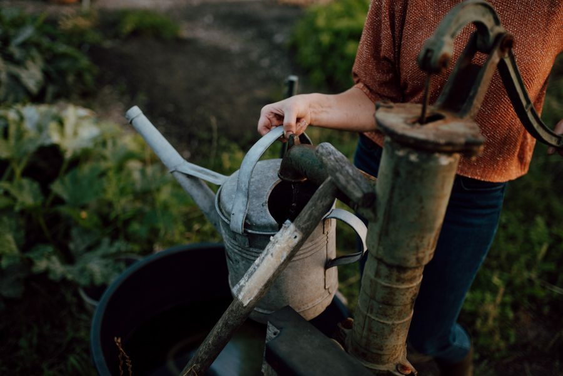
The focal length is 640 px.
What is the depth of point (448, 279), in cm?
151.9
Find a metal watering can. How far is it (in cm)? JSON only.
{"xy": [261, 219], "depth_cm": 114.7}
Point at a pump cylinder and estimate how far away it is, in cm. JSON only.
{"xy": [398, 250], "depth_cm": 95.7}
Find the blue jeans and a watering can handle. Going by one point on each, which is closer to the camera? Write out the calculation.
Blue jeans: at (448, 259), depth: about 148.9 cm
Watering can handle: at (246, 175), depth: about 111.1 cm
Depths: 111.1 < 148.9
Closer: watering can handle
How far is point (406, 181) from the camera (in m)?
0.906
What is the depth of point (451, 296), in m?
1.549
